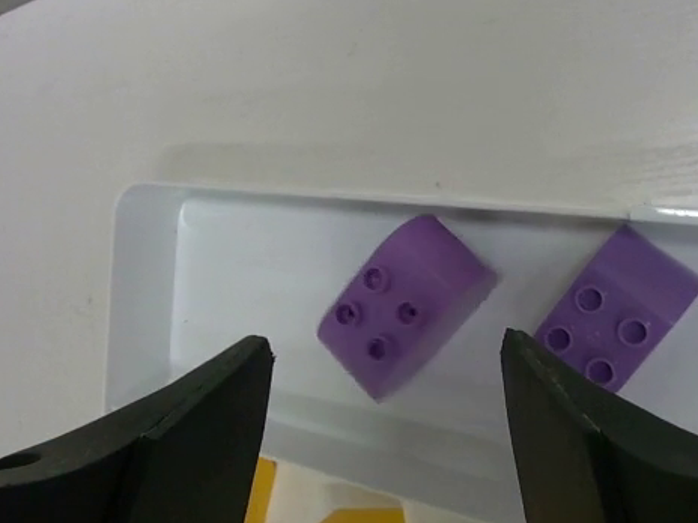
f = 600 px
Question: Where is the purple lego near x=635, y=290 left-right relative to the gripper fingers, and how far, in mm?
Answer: 75 mm right

